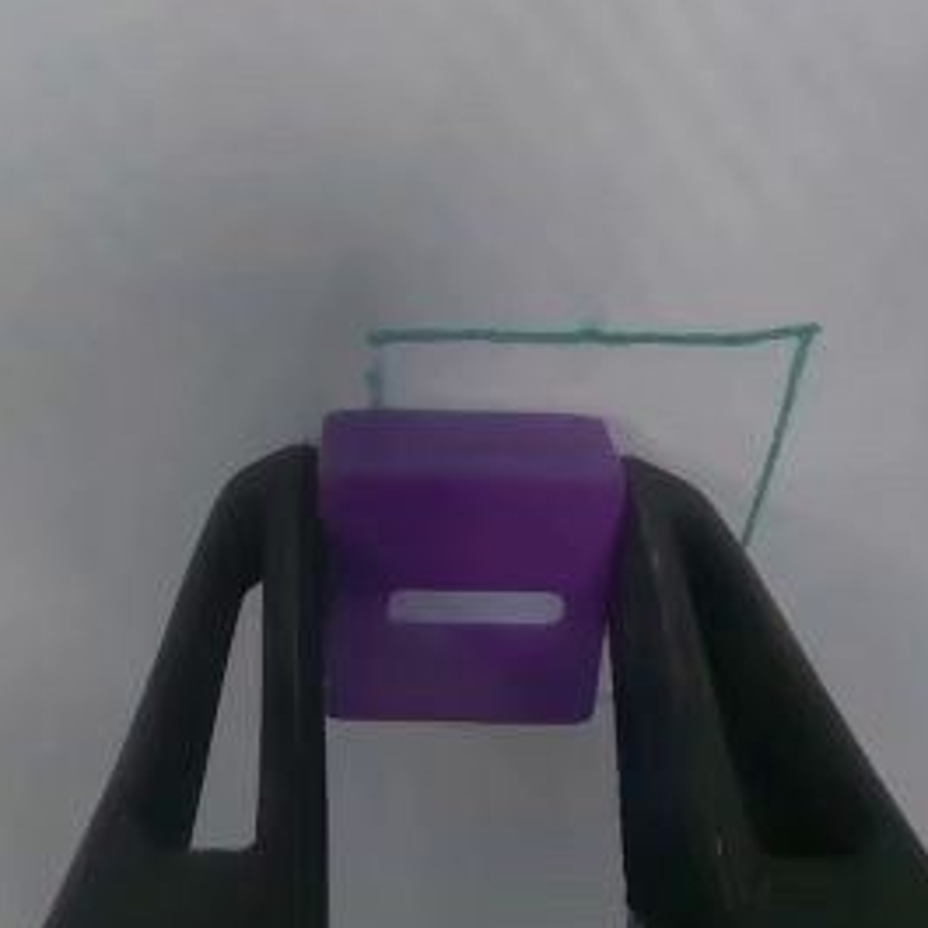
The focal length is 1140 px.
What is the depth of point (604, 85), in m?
0.106
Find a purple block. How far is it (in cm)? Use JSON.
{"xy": [467, 499], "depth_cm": 10.8}
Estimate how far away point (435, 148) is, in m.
0.109
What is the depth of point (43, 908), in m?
0.164
